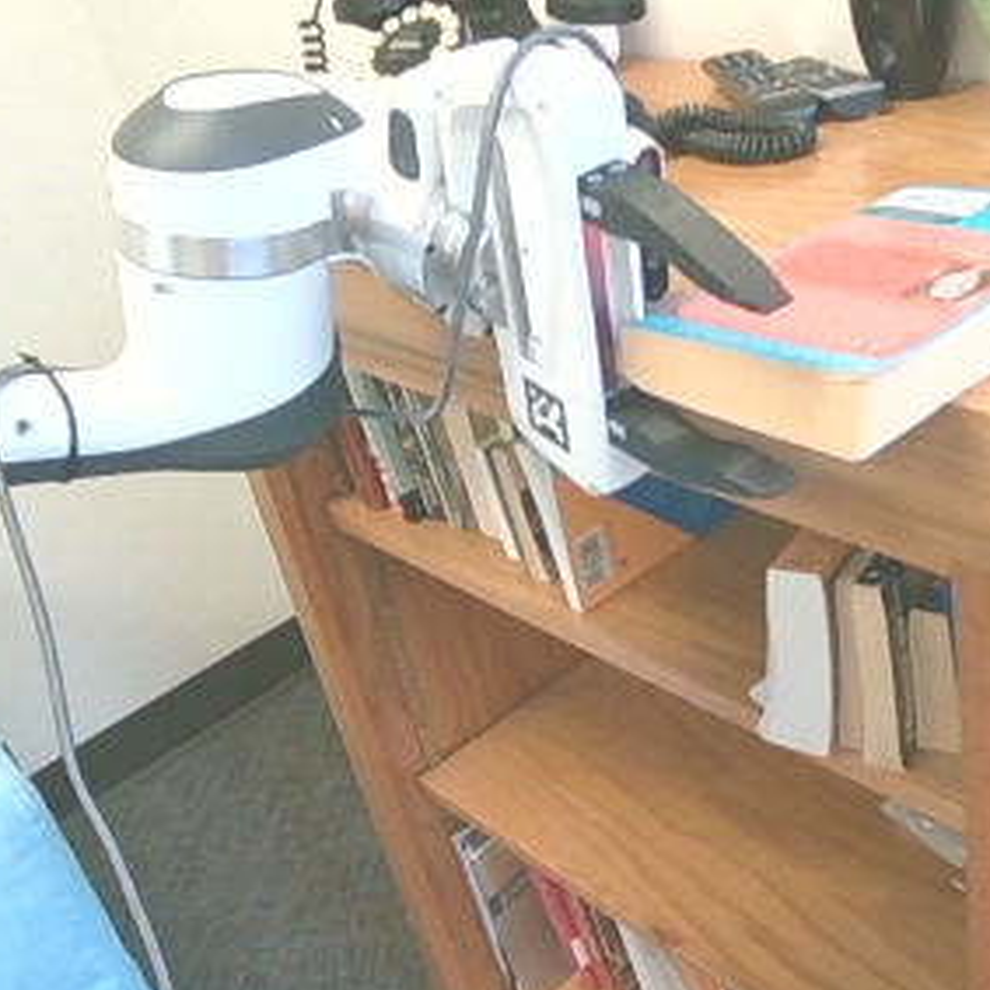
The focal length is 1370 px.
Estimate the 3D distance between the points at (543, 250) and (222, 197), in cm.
14.2
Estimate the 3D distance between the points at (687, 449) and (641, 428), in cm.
3.0
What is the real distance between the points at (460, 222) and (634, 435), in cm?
12.1
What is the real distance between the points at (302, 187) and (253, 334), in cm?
6.9
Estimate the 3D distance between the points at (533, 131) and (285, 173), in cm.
13.5
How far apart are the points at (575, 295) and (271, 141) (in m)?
0.151
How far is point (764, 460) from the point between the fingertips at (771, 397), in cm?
4.2
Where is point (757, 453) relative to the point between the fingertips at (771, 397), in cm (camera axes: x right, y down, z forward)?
-0.3, 1.8, 4.0
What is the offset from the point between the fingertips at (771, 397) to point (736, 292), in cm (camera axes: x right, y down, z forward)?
-1.5, -3.4, -3.2
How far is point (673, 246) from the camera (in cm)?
51.0
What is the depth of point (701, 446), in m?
0.573
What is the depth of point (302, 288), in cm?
62.4
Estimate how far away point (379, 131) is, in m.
0.633
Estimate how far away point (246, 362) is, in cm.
62.4
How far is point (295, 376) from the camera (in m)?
0.642
